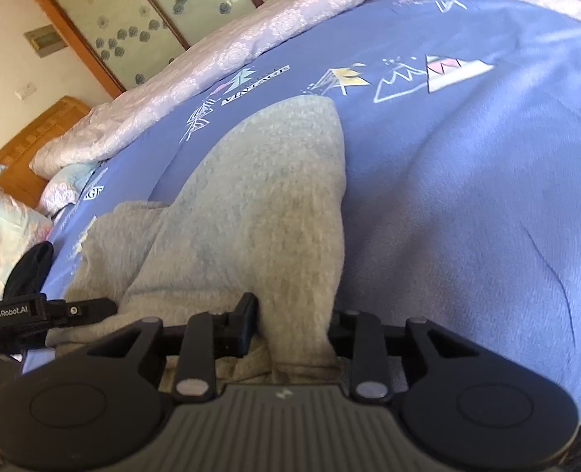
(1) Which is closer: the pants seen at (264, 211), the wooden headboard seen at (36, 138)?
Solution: pants
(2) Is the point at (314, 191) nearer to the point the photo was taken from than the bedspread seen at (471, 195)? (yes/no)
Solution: yes
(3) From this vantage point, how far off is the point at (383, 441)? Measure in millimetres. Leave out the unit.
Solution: 43
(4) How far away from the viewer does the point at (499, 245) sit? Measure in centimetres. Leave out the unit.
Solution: 13.5
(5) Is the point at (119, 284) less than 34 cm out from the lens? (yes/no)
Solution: yes
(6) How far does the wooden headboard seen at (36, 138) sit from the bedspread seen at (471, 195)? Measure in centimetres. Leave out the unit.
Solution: 189.3
